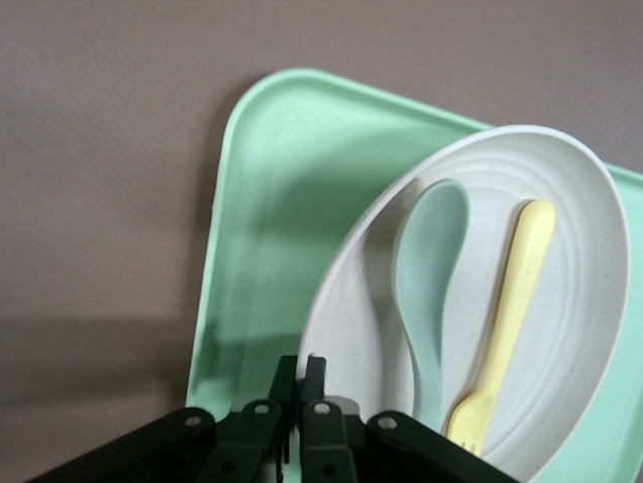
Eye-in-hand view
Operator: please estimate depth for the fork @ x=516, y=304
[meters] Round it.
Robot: About 0.20 meters
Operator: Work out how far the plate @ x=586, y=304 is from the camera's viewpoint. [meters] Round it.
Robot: About 0.22 meters
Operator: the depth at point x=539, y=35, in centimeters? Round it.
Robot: About 21 centimeters
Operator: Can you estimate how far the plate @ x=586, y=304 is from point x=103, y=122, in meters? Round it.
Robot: About 0.26 meters
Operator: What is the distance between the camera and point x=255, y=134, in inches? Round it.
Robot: About 6 inches
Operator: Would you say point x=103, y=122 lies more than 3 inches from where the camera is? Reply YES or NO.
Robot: YES
